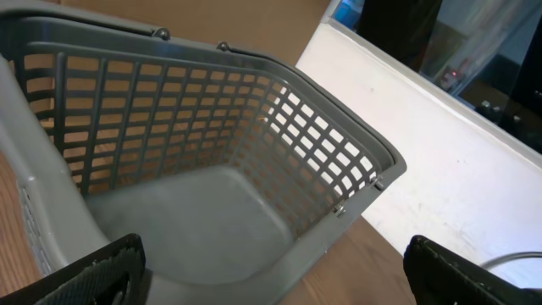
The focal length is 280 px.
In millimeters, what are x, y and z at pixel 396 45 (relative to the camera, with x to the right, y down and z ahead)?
(342, -298, 756)

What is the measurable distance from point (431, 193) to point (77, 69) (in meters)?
0.735

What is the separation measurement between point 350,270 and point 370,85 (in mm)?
484

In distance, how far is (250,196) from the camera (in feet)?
1.870

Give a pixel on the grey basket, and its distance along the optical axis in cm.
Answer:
(212, 127), 48.6 cm

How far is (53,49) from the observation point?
0.245 m

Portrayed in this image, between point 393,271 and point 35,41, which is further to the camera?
point 393,271

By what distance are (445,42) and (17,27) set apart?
0.811 metres

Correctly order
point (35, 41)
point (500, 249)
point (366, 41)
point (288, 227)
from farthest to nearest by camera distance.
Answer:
1. point (366, 41)
2. point (500, 249)
3. point (288, 227)
4. point (35, 41)

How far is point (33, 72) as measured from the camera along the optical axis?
0.243m

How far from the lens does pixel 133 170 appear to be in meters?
0.426

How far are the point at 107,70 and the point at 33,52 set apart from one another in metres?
0.065

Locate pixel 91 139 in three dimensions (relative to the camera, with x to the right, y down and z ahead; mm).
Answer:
(-217, -16, 325)

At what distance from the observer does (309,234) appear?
0.645 feet

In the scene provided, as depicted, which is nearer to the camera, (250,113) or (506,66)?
(250,113)

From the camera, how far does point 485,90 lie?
64.1 cm

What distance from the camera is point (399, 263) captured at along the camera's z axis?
68.5cm

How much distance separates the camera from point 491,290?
0.061 m
